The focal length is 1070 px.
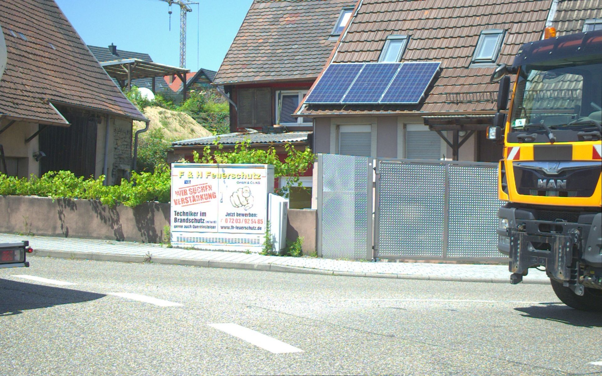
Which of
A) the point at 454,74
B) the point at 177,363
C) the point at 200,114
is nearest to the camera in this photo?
the point at 177,363

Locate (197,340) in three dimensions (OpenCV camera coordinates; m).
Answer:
(-0.87, 1.33, 9.17)

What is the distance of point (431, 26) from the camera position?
2651cm

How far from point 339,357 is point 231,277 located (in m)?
7.61

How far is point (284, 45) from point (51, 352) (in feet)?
75.5

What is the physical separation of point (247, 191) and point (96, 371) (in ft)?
37.3

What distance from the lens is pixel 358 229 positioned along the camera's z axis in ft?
63.9

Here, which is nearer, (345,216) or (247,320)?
(247,320)

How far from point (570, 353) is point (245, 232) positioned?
10.6 m

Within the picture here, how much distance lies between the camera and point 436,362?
8.32m

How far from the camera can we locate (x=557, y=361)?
857 cm

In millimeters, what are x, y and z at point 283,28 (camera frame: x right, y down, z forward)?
(-442, -4541, 31614)

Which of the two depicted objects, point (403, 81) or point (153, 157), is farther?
point (153, 157)

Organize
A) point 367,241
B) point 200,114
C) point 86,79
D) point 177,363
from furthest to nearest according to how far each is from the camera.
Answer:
point 200,114
point 86,79
point 367,241
point 177,363

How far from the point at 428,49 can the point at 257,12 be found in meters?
7.91

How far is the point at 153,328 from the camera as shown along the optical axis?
387 inches

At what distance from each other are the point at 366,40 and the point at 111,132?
8.97 meters

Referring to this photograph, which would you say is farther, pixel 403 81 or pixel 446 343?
pixel 403 81

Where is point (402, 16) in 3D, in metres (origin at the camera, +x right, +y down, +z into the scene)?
(2.61, -4.23, 27.21)

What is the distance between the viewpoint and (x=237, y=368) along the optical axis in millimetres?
7912

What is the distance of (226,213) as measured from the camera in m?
19.3

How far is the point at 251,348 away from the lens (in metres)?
8.70

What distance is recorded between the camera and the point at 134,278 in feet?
49.5
